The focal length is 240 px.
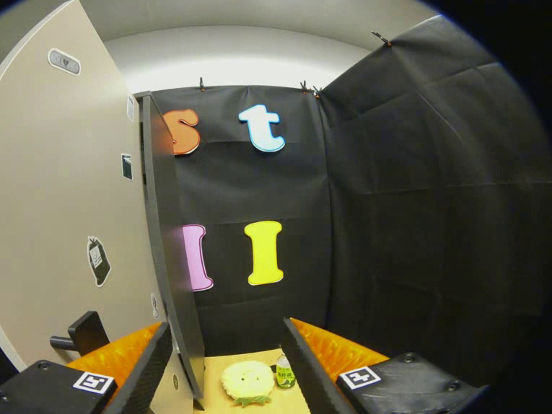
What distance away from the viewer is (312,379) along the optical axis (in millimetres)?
78

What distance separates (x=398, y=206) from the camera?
80.8 centimetres

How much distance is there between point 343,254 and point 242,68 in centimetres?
123.9

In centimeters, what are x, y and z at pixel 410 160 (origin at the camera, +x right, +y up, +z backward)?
(49.7, 19.9, -74.2)

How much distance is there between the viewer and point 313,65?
1.27 meters

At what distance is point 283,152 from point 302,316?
915 mm

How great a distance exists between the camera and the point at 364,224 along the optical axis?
38.06 inches

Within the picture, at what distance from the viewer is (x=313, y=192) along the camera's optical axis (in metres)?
1.13

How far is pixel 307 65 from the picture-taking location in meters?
1.26

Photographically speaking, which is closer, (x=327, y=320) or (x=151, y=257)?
(x=151, y=257)

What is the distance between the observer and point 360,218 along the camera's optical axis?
39.00 inches

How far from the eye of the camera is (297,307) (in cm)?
105.0

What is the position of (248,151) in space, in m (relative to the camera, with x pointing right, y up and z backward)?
(-0.116, 0.288, -1.045)

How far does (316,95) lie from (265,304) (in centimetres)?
128.5

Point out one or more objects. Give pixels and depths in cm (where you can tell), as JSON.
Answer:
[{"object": "small green bottle", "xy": [286, 373], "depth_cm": 48.0}, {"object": "beige shoe cabinet door", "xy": [46, 232]}, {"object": "black handle", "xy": [81, 335]}, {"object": "yellow slipper-like shoe", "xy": [249, 381], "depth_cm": 49.2}]

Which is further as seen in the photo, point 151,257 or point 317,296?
point 317,296

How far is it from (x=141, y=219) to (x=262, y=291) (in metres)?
0.78
